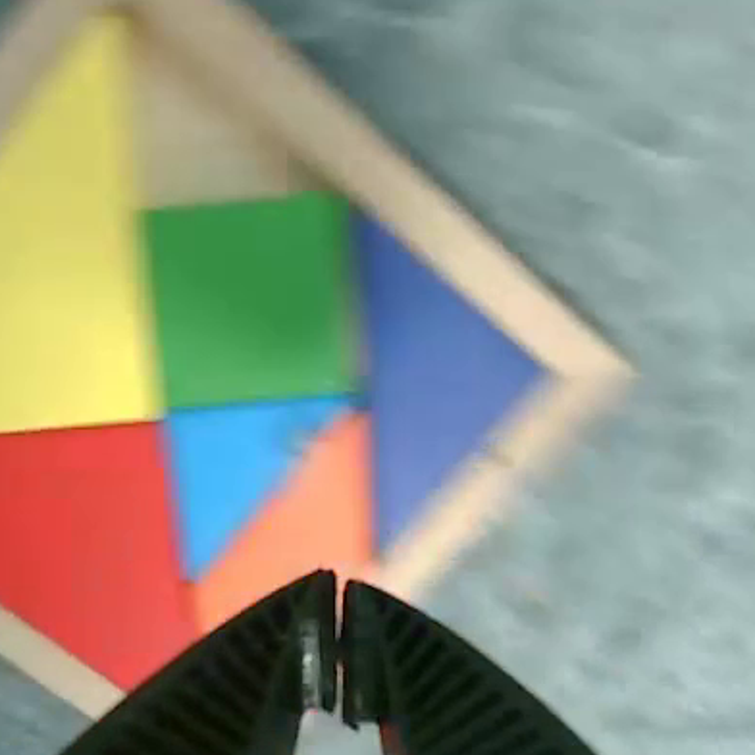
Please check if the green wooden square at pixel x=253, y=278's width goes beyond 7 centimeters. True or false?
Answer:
False.
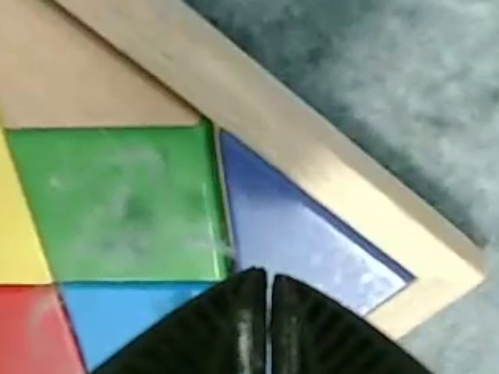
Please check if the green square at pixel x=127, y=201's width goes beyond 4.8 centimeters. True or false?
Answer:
False.
